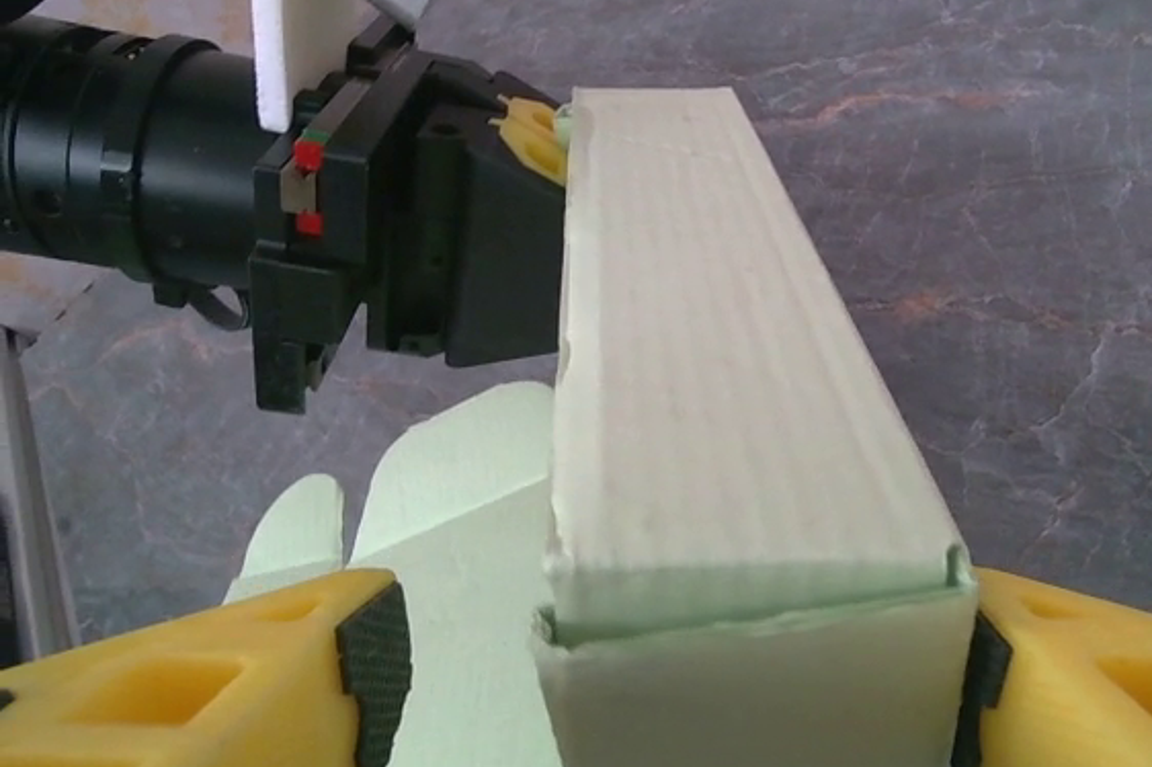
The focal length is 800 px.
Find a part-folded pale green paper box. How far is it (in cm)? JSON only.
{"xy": [753, 628], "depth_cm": 7.1}
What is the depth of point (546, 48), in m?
0.496
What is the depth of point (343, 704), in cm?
7.8
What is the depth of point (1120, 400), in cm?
24.4
